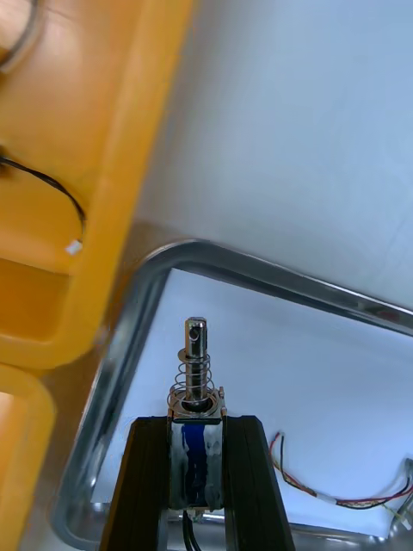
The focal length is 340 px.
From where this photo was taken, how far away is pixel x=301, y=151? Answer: 20.3 cm
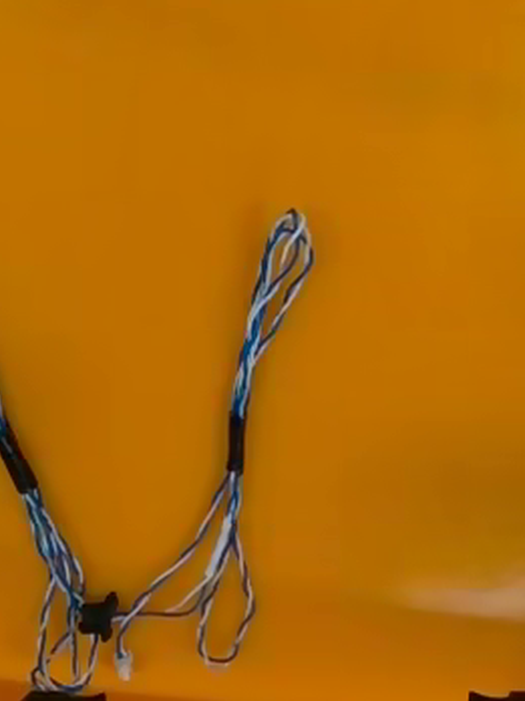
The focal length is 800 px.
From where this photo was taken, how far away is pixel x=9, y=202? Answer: 20.5 cm
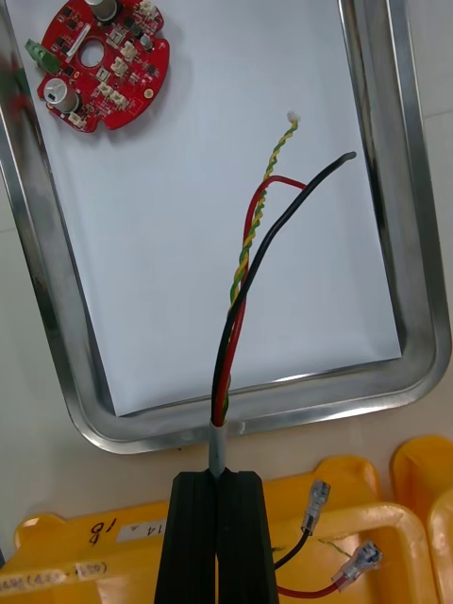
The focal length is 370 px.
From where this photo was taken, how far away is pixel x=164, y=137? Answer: 25.3 cm
